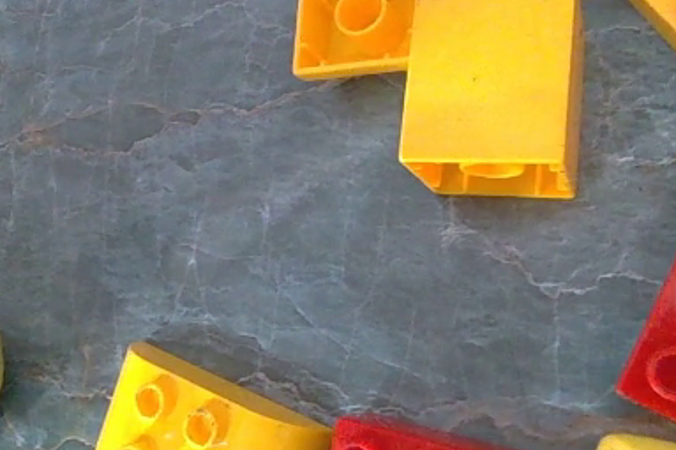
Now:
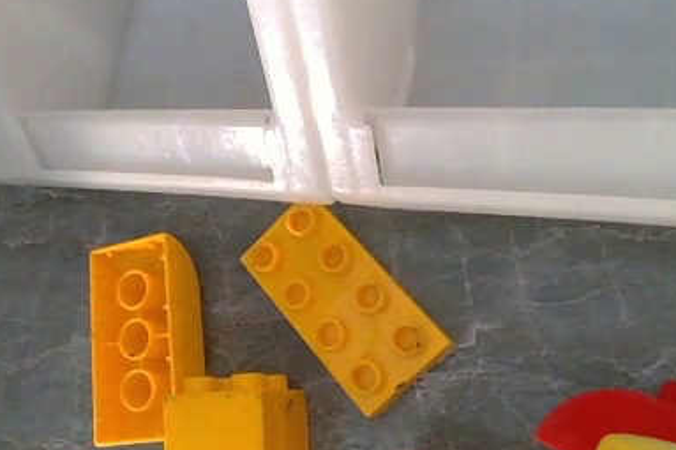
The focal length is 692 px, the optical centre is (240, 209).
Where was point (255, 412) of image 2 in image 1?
[561, 1]
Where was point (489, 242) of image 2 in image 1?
out of view
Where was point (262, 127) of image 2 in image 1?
out of view
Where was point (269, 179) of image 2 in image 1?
out of view
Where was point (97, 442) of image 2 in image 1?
[298, 68]
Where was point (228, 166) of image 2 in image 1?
out of view
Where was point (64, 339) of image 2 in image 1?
out of view
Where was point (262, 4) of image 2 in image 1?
out of view
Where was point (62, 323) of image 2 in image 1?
out of view
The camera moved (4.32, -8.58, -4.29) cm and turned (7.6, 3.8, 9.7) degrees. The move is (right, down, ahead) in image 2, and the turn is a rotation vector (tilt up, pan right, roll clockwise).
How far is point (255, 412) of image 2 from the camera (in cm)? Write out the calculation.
Match in image 1: (561, 1)
Lens distortion: small
Without the rotation = (561, 1) rotated by (-7.6, -3.8, -9.7) degrees = (468, 58)
Shift in y = 58 - 412 = -354 px
Pixels from centre = 58 - 209 = -151 px
Depth = (focal length * move down - pixels from centre * move ahead) / shift = (692 * (-8.58) - (-151) * (-4.29)) / (-354) = (-5937.36 - 647.79) / (-354) = -6585.15 / (-354) = 18.6 cm
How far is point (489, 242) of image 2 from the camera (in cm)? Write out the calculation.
Match in image 1: out of view, so can't triangulate
Depth by eye ≈ 19.7 cm
